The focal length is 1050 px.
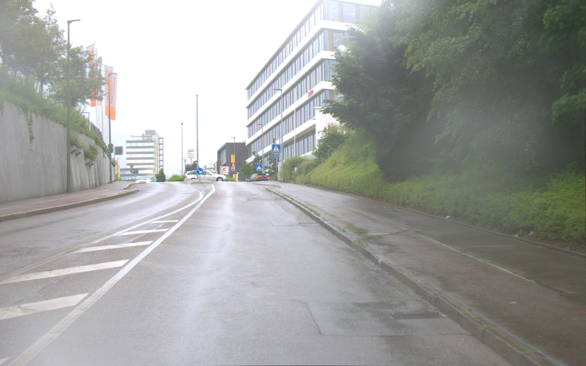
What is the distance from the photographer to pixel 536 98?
22492mm

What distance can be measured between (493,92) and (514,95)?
881mm

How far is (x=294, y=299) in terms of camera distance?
38.7 ft

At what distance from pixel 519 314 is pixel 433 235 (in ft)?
33.8

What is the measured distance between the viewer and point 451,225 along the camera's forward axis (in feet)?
74.3

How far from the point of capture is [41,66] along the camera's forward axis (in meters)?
53.0

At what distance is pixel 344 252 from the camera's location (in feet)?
59.5

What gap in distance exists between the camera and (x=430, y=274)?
536 inches

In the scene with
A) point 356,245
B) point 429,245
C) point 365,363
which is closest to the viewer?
point 365,363

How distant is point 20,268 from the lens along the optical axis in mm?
15127

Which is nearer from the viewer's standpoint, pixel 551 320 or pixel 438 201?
pixel 551 320

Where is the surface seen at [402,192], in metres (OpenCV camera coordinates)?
(3.72, 0.44, 34.79)

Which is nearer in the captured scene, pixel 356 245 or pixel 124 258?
pixel 124 258

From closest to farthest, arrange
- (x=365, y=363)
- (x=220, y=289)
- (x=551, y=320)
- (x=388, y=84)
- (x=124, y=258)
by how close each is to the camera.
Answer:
(x=365, y=363), (x=551, y=320), (x=220, y=289), (x=124, y=258), (x=388, y=84)

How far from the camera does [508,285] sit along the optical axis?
11.9m

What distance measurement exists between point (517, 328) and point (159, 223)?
17.8 meters

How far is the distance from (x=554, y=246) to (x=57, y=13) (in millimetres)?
45378

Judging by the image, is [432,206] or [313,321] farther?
[432,206]

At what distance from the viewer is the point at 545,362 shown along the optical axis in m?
7.47

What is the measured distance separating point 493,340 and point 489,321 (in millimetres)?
803

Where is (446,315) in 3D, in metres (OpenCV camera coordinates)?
(1.59, 1.39, 10.75)

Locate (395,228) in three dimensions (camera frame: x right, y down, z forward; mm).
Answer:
(2242, 1056, 22450)

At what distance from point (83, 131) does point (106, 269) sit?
3852 cm
